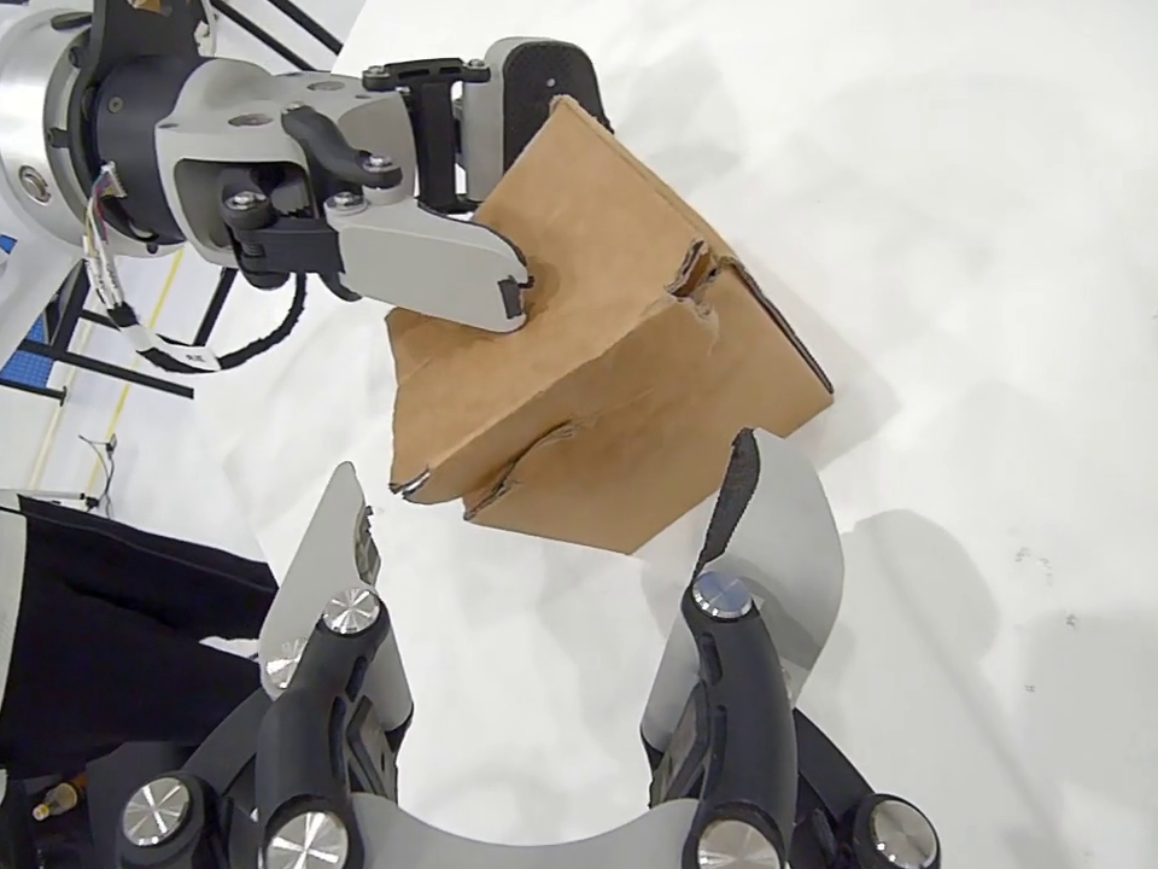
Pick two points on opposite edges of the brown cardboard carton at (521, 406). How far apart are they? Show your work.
Actual size ≈ 8.9 cm
Opposite edges: (417, 504), (712, 228)
Apparent size = √((712 - 417)² + (504 - 228)²) = 404 px
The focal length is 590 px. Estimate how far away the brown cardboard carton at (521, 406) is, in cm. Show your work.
Depth = focal length × actual size / apparent size = 590 × 8.9 / 404 = 13.0 cm
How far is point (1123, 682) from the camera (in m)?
0.114
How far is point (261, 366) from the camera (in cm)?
42.1
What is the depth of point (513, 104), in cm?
18.8
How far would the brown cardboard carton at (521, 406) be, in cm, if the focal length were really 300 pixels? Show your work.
Depth = focal length × actual size / apparent size = 300 × 8.9 / 404 = 6.6 cm
